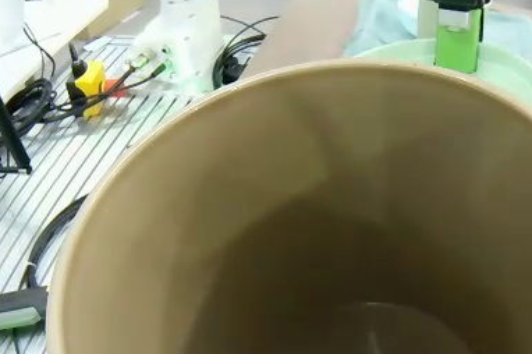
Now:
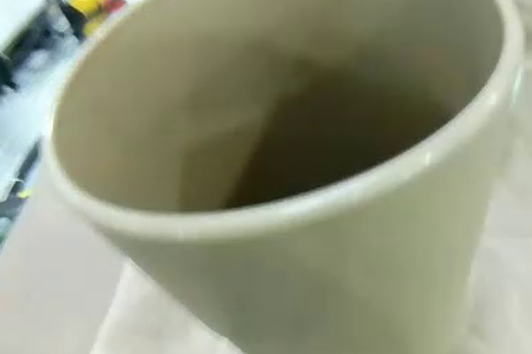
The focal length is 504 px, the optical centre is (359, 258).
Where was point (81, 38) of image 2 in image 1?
[82, 122]
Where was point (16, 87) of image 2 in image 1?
[31, 171]
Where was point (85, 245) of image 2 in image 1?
out of view
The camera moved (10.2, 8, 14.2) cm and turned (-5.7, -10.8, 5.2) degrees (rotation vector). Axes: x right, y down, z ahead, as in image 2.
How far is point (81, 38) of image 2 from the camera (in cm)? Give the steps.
In image 1: (82, 122)
Lens distortion: too large to triangulate
Depth by eye ≈ 72.4 cm
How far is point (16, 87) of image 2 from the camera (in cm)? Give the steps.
In image 1: (31, 171)
Lens distortion: too large to triangulate
Depth by eye ≈ 55.3 cm
